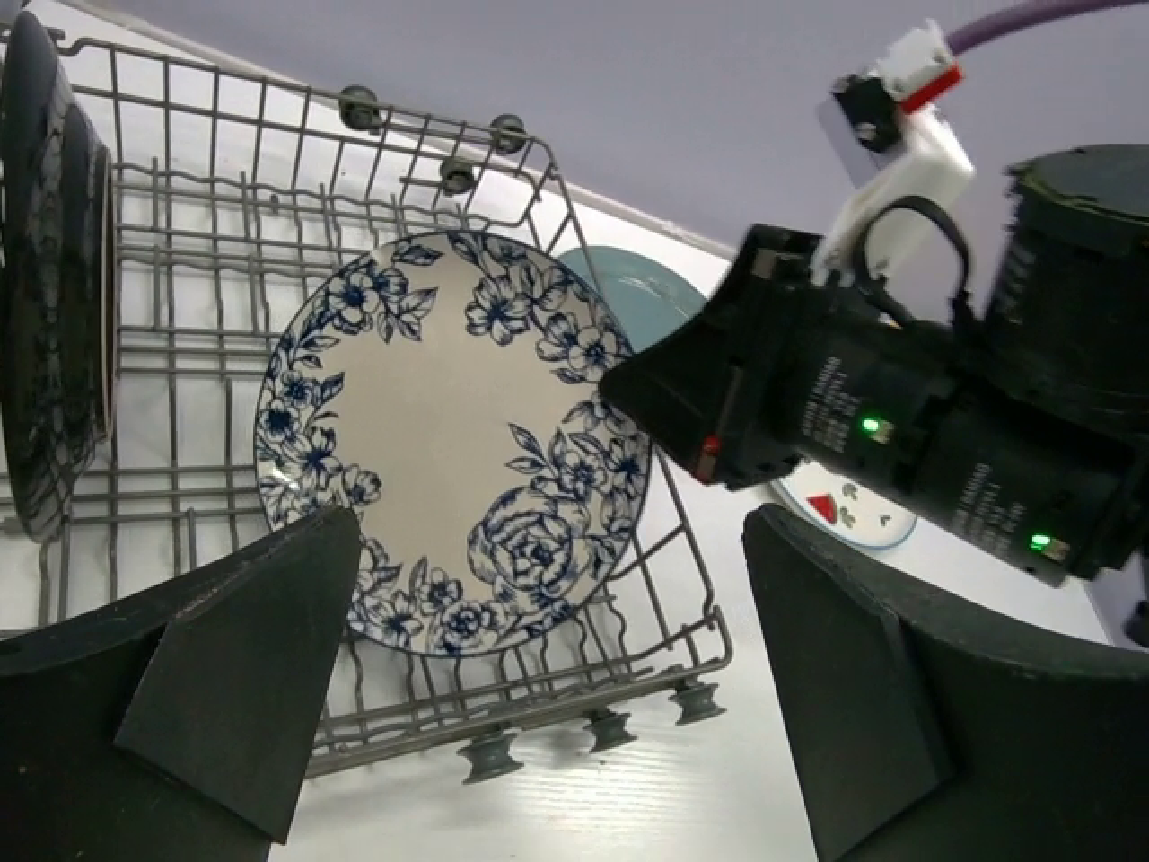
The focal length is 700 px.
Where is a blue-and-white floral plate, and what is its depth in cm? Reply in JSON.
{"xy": [449, 449], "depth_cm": 36.7}
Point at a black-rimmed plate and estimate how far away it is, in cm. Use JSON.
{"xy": [45, 306], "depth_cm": 23.2}
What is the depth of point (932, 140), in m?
0.22
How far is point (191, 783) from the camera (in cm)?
8.7
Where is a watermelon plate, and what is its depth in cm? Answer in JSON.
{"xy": [862, 521], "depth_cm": 65.0}
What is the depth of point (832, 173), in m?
0.75
